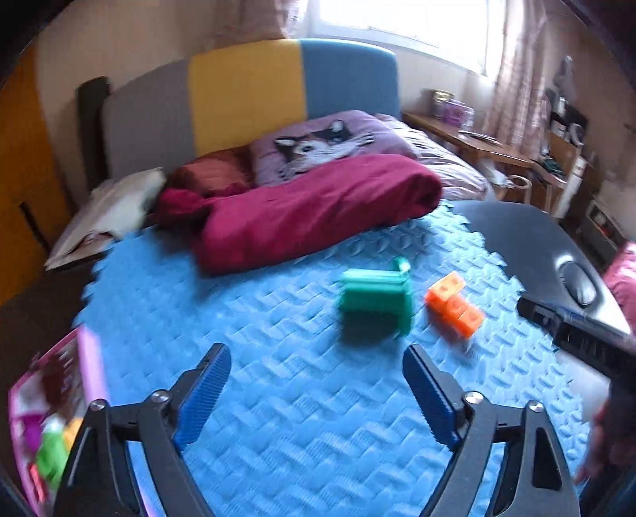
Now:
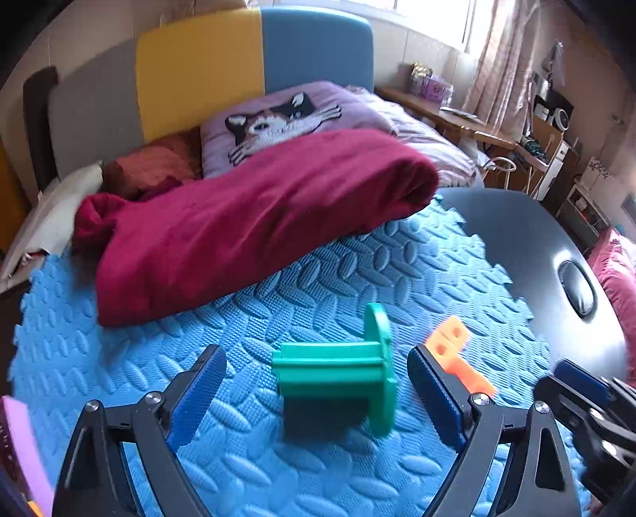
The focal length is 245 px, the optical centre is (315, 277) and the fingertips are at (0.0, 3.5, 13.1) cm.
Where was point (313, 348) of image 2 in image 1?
[364, 272]
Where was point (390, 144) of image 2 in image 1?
[411, 164]
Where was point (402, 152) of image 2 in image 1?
[418, 169]
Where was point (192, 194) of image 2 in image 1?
[270, 193]
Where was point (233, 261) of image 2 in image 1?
[308, 234]
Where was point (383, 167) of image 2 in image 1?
[404, 179]
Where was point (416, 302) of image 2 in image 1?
[428, 269]
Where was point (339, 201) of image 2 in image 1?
[376, 200]
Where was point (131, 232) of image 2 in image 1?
[228, 212]
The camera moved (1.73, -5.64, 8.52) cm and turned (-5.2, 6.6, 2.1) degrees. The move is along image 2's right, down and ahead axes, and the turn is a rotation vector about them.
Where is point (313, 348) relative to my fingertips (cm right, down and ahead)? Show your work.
Same point in image 1: (364, 272)
Lens distortion: small
Without the rotation = (364, 272) rotated by (5.2, -6.6, -2.1) degrees = (335, 249)
Parallax in y = 249 - 348 = -99 px
Pixels from centre = 249 - 277 = -28 px
Depth = (focal length * move down - pixels from centre * move ahead) / parallax = (245 * (-5.64) - (-28) * 8.52) / (-99) = (-1381.8 - (-238.56)) / (-99) = -1143.24 / (-99) = 11.5 cm
Right of the camera = (x - centre x) * depth / focal length = (313 - 315) * 11.5 / 245 = -0.1 cm
Down from the camera = (y - centre y) * depth / focal length = (348 - 277) * 11.5 / 245 = 3.3 cm
Offset = (right, down, depth) - fingertips = (-0.1, 3.3, 11.5) - (0.0, 3.5, 13.1) = (-0.1, -0.2, -1.6) cm
Between the fingers? yes
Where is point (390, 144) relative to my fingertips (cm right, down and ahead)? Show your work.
Same point in image 1: (411, 164)
Lens distortion: too large to triangulate
Depth ≈ 18.5 cm
Right of the camera ≈ 6.6 cm
Down from the camera ≈ -11.7 cm
Offset = (right, down, depth) - fingertips = (6.6, -11.7, 18.5) - (0.0, 3.5, 13.1) = (6.6, -15.2, 5.4) cm
Between the fingers? no
